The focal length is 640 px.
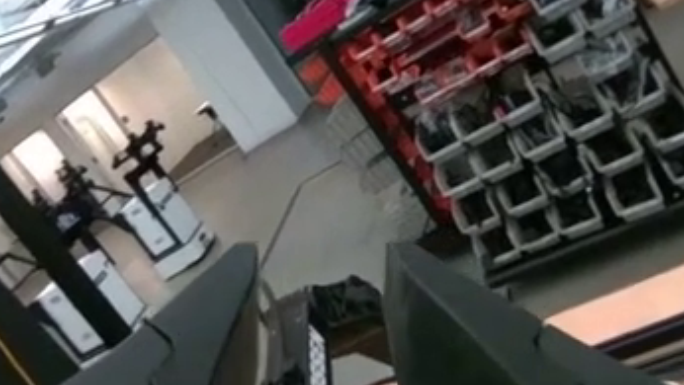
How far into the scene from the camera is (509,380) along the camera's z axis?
6.6 cm

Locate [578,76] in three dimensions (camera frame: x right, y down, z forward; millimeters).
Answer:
(760, -384, 2177)

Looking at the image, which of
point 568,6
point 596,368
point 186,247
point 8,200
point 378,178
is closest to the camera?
point 596,368

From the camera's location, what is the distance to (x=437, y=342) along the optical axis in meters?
0.084

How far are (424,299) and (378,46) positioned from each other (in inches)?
89.03

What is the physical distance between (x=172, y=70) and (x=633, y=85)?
3.950m

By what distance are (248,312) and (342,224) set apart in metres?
3.825

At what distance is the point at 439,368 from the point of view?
0.084 metres

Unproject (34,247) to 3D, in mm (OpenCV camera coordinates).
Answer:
(-423, 77, 835)

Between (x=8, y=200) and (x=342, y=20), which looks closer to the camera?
(x=8, y=200)

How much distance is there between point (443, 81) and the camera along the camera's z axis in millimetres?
2297

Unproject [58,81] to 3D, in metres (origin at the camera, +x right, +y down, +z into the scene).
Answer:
(-2.387, -0.929, 5.071)

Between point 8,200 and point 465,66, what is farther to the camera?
point 465,66

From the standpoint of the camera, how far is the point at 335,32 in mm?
2339

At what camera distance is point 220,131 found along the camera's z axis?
5.406m

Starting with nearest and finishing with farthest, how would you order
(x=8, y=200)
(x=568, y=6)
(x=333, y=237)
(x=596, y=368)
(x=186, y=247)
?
(x=596, y=368), (x=8, y=200), (x=568, y=6), (x=333, y=237), (x=186, y=247)

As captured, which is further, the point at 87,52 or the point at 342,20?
the point at 87,52

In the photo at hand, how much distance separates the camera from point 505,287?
2492 millimetres

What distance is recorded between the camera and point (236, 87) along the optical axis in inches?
213.37

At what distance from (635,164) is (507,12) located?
2.162 feet

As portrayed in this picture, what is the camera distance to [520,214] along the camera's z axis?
2.371 m

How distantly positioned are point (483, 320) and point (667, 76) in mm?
2390

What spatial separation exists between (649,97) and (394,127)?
2.987ft
